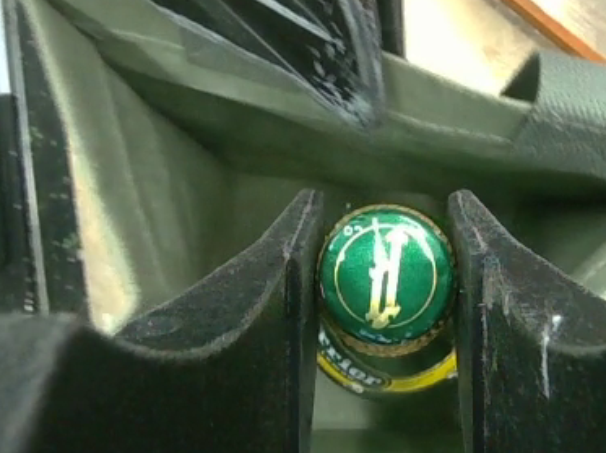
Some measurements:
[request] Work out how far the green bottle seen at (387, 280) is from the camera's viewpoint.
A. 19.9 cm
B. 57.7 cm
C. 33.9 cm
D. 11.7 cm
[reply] D
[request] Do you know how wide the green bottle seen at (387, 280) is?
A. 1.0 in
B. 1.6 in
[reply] A
